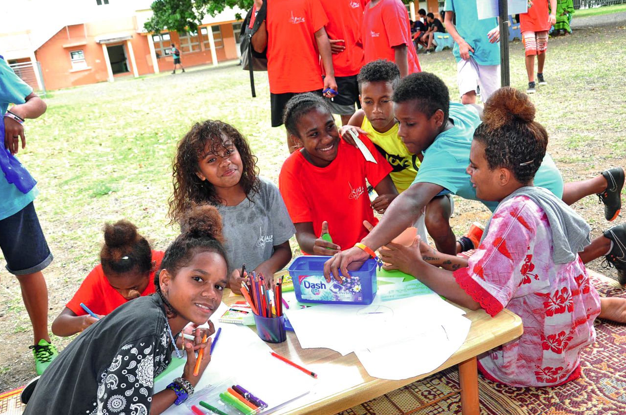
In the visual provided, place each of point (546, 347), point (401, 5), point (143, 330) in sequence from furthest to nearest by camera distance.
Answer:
point (401, 5), point (546, 347), point (143, 330)

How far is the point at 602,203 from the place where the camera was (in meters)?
3.86

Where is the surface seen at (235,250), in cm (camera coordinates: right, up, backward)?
(-36, -20, -248)

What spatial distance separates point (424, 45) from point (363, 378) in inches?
731

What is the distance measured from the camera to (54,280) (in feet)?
13.4

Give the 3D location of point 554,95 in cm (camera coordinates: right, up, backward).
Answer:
(336, 156, -742)

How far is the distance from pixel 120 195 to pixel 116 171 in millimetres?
1154

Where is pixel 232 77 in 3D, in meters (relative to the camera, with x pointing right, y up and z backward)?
(-2.77, 4.50, -18.64)

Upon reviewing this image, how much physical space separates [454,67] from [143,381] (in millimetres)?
12303

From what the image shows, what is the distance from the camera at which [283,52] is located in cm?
415

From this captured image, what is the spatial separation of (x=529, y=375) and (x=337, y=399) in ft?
3.30

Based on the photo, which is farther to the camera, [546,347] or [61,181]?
[61,181]

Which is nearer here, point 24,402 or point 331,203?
point 24,402

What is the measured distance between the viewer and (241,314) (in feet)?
6.07

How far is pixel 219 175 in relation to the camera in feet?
7.85

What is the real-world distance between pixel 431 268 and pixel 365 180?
1.18 m

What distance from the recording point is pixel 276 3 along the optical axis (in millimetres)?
4119

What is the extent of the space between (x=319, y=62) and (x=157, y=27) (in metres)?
26.9

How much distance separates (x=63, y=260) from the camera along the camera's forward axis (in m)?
4.45

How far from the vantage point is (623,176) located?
10.2 ft

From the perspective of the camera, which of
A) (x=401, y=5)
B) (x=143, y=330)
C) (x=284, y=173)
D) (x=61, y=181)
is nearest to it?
(x=143, y=330)

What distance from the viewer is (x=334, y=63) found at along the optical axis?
435 cm

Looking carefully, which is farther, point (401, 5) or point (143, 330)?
point (401, 5)
